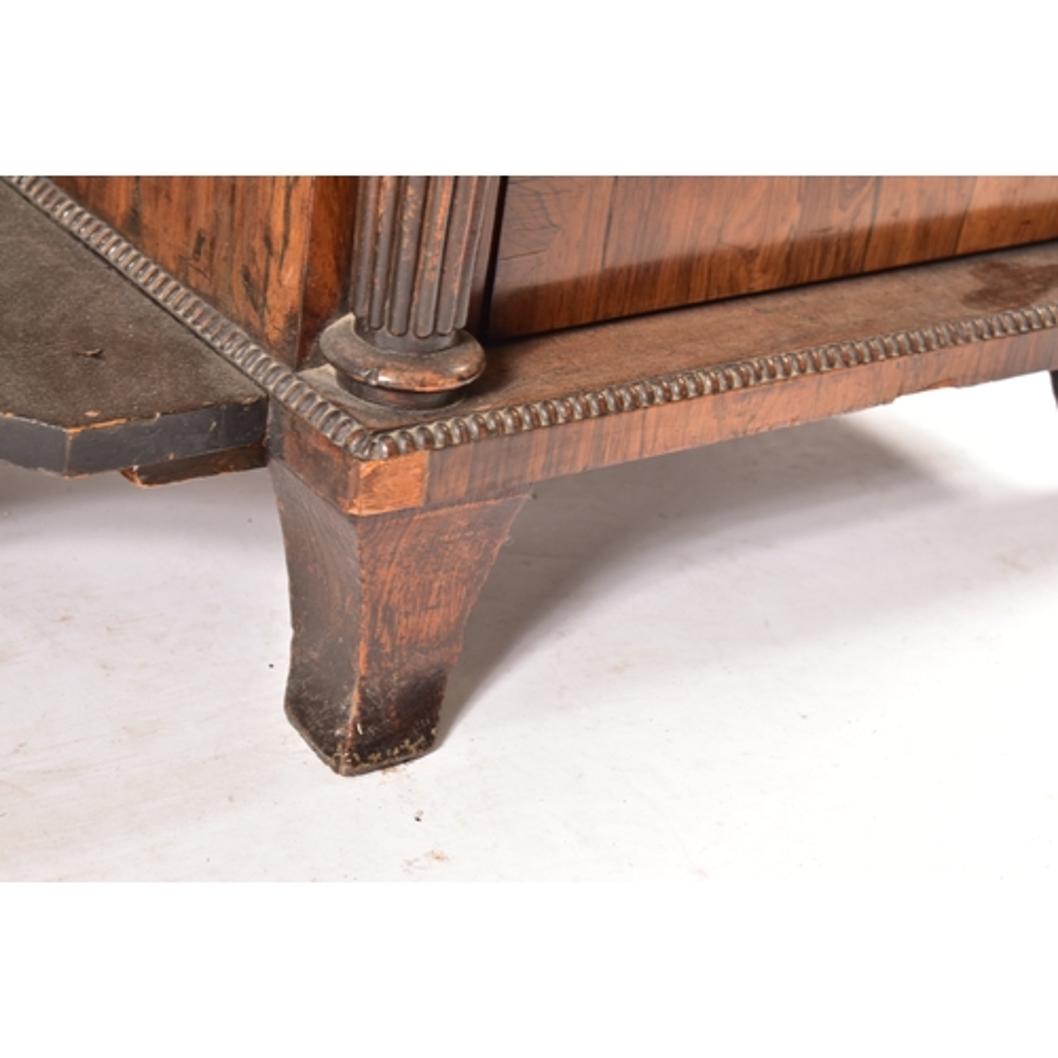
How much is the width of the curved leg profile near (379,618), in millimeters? Approximately 84 millimeters.
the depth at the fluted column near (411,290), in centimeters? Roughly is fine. Approximately 124 centimeters.
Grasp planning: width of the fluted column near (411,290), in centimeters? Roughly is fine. Approximately 5 centimeters.
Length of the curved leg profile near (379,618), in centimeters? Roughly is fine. Approximately 13 centimeters.
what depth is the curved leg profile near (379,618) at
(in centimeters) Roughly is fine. Approximately 130 centimeters.
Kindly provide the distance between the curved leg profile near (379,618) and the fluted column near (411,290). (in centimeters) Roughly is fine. Approximately 16 centimeters.
